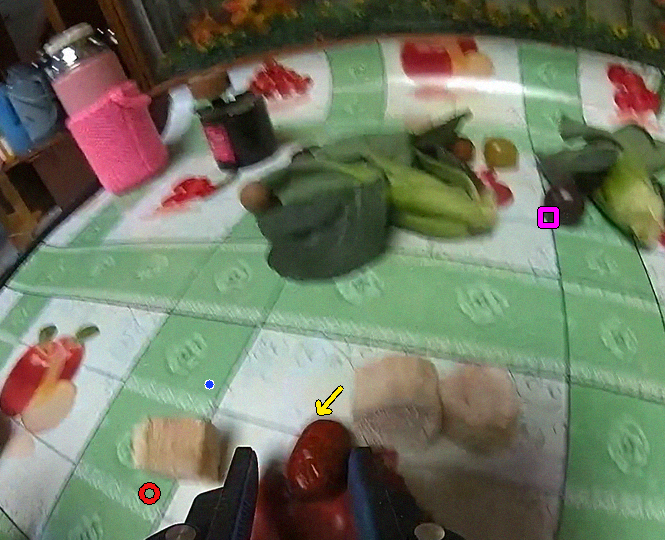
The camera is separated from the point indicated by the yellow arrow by 5.4 inches.
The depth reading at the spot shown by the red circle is 4.7 inches.
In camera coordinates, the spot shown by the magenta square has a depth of 8.1 inches.
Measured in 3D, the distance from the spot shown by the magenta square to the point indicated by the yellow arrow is 6.8 inches.
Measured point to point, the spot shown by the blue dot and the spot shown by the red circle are 2.1 inches apart.
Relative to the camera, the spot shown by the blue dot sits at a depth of 6.2 inches.
